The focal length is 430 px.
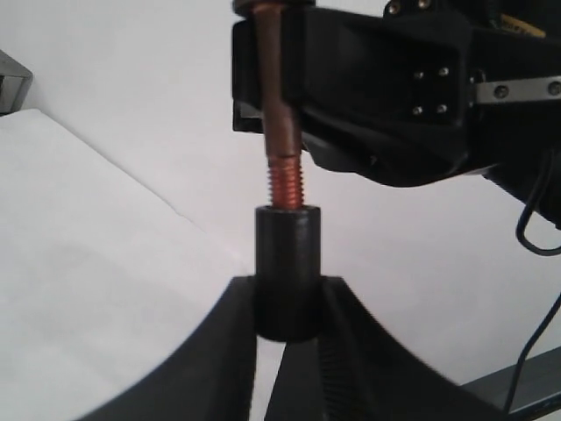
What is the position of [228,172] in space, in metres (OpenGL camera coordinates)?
(-0.089, 0.033, -0.731)

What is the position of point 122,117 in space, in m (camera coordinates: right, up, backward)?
(-0.275, 0.130, -0.753)

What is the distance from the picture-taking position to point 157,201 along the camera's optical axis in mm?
756

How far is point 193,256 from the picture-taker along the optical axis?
2.224 ft

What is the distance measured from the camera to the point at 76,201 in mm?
628

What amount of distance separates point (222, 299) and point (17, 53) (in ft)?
2.809

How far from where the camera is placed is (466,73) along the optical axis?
0.464 ft

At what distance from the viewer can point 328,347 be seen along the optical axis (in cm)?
9.7

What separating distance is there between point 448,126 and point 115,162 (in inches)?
28.62

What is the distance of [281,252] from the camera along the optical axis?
0.109 m

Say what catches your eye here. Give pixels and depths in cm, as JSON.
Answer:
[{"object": "copper bolt", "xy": [278, 115], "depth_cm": 11.8}, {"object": "black sleeve", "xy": [286, 268], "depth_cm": 10.9}]

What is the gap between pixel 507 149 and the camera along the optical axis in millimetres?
156

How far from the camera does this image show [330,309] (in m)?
0.096

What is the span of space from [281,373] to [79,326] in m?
0.257

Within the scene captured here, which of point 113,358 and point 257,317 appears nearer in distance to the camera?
point 257,317

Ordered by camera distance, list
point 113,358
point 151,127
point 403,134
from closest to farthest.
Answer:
point 403,134 → point 113,358 → point 151,127

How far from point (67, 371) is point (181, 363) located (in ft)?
1.317

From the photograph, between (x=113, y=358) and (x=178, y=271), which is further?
(x=178, y=271)
